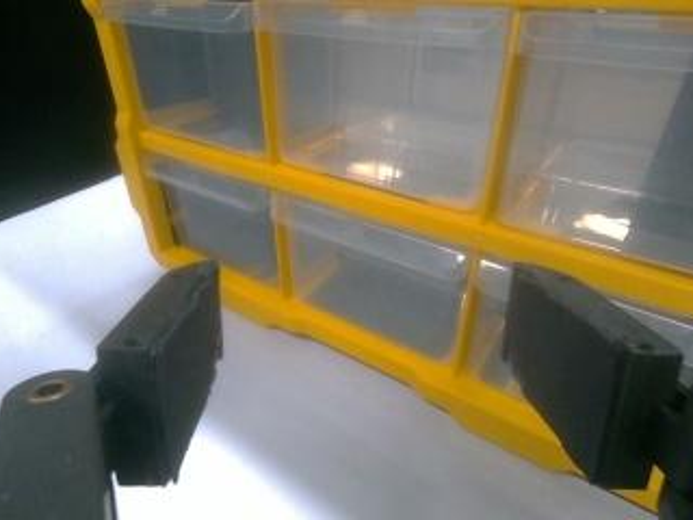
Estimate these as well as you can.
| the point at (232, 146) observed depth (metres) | 0.28 |
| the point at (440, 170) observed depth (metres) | 0.21 |
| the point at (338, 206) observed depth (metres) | 0.24 |
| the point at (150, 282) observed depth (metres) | 0.37 |
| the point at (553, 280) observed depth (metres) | 0.09 |
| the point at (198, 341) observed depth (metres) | 0.08 |
